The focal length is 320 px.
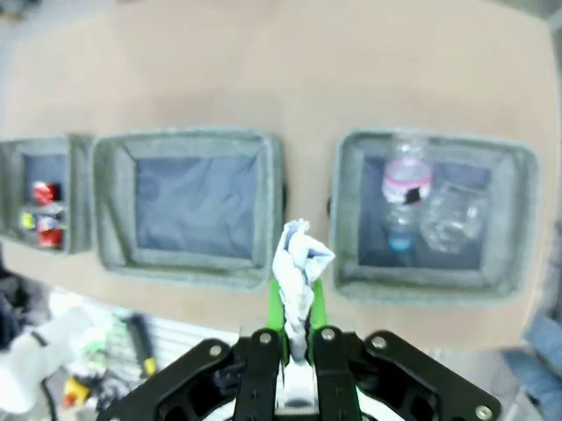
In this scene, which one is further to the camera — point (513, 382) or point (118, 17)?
point (513, 382)

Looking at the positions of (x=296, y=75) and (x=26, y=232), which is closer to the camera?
(x=296, y=75)

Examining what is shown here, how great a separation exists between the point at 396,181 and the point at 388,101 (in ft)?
0.473

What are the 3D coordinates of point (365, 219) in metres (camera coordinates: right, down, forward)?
(0.124, 0.003, 0.456)

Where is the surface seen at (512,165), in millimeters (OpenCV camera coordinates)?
(345, -78, 387)

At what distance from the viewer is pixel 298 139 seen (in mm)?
465

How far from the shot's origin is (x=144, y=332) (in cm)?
71.1

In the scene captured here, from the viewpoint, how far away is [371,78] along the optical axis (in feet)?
1.418

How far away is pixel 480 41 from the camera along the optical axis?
0.387 metres

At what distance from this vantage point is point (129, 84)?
50.4cm

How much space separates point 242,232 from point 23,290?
1898mm

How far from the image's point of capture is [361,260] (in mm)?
464

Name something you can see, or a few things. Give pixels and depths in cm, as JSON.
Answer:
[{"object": "paper wad", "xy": [299, 263], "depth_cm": 12.7}]

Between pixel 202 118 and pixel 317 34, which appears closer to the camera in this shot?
pixel 317 34

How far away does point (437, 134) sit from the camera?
35.5 centimetres

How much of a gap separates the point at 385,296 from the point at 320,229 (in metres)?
0.138

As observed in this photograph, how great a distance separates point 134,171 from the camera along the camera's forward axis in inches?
19.97

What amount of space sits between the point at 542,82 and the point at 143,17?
718 millimetres
